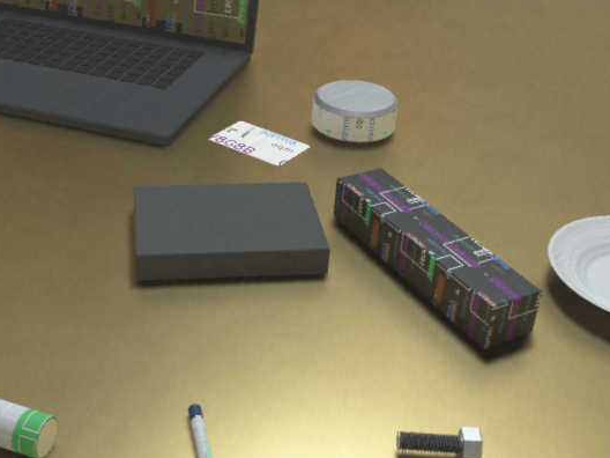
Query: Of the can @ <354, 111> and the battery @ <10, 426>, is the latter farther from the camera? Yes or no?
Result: No
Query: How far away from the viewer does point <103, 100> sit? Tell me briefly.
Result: About 95.9 cm from the camera.
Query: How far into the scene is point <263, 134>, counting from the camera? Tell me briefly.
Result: Maybe 94.1 cm.
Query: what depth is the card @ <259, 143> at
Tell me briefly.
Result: 92.4 cm from the camera.
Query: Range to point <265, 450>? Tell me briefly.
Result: 58.1 cm or so.
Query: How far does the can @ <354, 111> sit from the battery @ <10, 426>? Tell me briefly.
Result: About 49.0 cm, straight-line.
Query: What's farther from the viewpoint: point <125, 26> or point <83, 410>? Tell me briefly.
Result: Point <125, 26>, I'd say.
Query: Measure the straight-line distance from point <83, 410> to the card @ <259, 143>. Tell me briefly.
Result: Straight line: 39.4 cm.
